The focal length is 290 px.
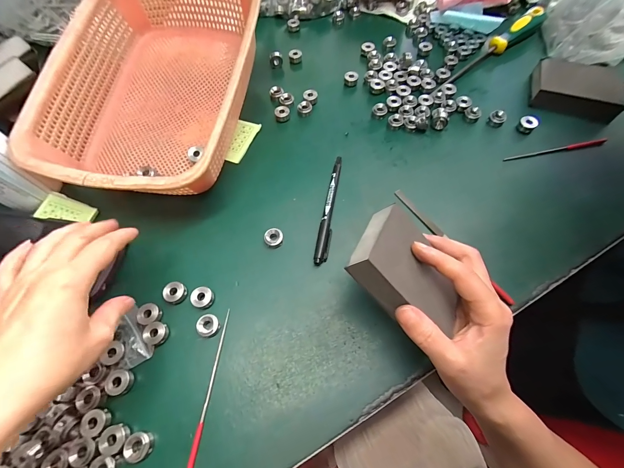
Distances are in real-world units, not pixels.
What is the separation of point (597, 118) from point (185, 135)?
1.722 ft

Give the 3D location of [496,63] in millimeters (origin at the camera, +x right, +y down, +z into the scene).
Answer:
(277, -256, 436)

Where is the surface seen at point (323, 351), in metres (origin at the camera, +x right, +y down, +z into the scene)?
(0.010, 0.106, 0.261)

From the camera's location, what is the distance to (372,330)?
0.272 metres

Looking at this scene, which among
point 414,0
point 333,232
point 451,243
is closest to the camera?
point 451,243

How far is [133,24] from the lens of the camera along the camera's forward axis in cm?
39.3

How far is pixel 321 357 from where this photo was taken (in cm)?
25.9

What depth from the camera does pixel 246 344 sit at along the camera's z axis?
0.265m

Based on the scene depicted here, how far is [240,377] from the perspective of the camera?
25.3 cm

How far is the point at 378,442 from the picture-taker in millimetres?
413

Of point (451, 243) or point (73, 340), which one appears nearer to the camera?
point (73, 340)

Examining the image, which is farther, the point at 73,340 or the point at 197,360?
the point at 197,360

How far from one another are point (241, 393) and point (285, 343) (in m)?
0.054

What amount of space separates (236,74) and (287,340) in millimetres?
270

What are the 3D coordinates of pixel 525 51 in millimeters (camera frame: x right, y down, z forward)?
(322, -276, 438)

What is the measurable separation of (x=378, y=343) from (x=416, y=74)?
0.360 m

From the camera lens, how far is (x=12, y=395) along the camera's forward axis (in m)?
0.150

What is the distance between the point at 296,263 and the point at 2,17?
0.579m

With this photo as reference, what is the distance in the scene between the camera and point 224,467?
22.4 centimetres

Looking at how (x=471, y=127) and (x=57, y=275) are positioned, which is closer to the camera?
(x=57, y=275)

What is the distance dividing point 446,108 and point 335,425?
380 mm

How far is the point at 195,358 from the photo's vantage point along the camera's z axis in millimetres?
264

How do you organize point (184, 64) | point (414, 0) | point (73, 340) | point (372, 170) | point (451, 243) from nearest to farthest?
1. point (73, 340)
2. point (451, 243)
3. point (372, 170)
4. point (184, 64)
5. point (414, 0)
